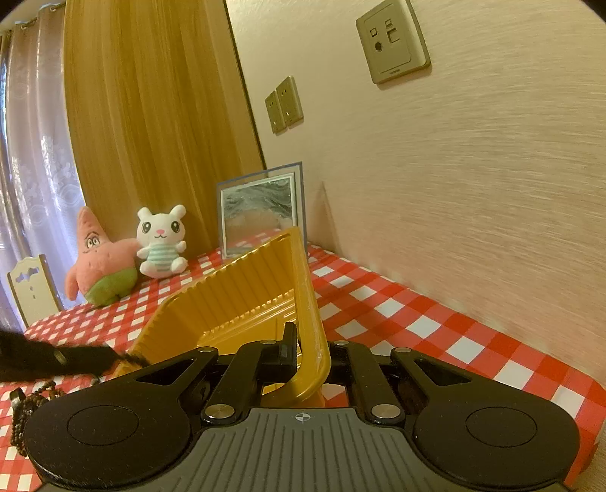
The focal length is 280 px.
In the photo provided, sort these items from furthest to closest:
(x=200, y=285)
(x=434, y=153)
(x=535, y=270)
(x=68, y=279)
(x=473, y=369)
(x=68, y=279), (x=200, y=285), (x=434, y=153), (x=473, y=369), (x=535, y=270)

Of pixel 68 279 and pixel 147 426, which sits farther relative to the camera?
pixel 68 279

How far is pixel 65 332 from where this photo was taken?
0.454m

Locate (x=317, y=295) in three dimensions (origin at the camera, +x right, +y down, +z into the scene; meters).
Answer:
(0.020, 0.047, 0.379)

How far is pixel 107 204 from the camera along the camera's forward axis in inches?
23.26

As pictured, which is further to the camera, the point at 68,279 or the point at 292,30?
the point at 68,279

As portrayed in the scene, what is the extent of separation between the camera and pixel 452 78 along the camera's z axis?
171 mm

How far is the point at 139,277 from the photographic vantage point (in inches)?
24.40

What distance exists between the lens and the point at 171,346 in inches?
10.41

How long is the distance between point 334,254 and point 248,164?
390 millimetres

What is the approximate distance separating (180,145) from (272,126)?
0.826 ft

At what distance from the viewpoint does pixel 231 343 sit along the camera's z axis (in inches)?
10.88

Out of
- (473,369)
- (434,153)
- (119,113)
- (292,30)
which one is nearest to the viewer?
(473,369)

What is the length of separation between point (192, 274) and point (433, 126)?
546 mm

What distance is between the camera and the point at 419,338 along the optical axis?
0.245m

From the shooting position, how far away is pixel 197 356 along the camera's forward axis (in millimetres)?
85

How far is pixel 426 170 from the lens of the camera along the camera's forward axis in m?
0.248

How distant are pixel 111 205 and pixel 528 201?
0.796 metres

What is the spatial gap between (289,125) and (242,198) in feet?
0.561

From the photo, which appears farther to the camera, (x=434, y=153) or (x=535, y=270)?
(x=434, y=153)

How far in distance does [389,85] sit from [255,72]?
18.36 inches

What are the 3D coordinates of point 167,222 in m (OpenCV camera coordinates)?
(-0.315, -0.089, 0.606)

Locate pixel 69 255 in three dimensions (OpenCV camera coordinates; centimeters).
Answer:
(-132.9, -2.7, 120.6)
